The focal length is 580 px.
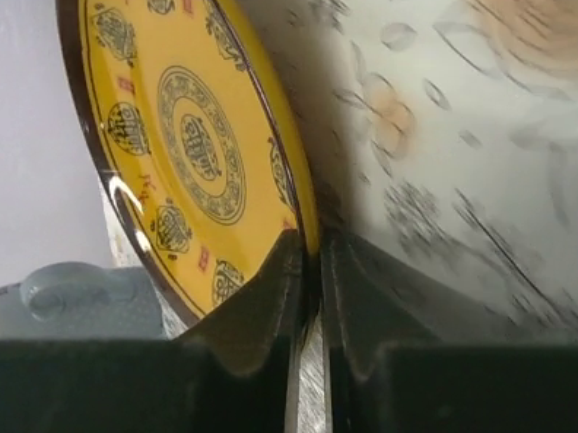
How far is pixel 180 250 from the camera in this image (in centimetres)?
22.9

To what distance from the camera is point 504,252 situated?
0.103 m

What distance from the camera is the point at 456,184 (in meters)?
0.108

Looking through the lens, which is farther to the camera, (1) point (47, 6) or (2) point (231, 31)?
(1) point (47, 6)

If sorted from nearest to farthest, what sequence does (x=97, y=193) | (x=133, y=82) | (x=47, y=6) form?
(x=133, y=82)
(x=47, y=6)
(x=97, y=193)

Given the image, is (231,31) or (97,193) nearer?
(231,31)

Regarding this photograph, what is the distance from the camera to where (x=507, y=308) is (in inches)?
4.18

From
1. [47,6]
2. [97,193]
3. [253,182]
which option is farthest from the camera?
[97,193]

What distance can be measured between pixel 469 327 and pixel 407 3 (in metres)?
0.066

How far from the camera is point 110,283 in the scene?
34.9 cm

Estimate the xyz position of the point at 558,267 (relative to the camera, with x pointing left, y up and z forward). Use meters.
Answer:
(-0.045, -0.008, 0.093)

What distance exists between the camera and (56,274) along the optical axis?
31.1cm

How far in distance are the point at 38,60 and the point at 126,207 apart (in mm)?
235

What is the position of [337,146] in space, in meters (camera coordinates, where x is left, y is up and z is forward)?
(-0.012, 0.017, 0.140)

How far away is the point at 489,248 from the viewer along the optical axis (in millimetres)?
106

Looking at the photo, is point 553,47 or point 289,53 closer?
point 553,47

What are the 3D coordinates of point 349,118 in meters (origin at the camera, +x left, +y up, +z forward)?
(-0.014, 0.023, 0.133)

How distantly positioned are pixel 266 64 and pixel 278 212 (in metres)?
0.051

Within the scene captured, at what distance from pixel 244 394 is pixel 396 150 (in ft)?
0.279

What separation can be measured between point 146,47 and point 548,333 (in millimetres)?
152

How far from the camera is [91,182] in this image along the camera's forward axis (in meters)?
0.468

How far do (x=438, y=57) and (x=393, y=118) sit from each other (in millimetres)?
19

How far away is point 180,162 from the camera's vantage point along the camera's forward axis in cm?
20.9
